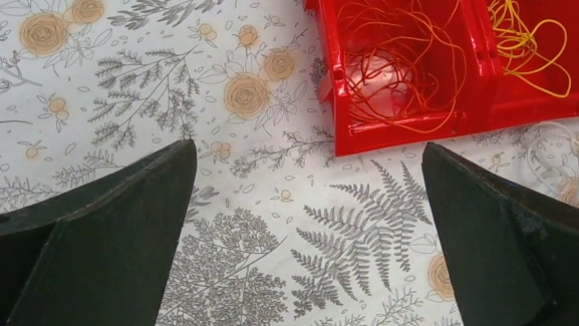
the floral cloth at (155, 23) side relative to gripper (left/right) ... Left.
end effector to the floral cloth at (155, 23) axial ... 0.20 metres.
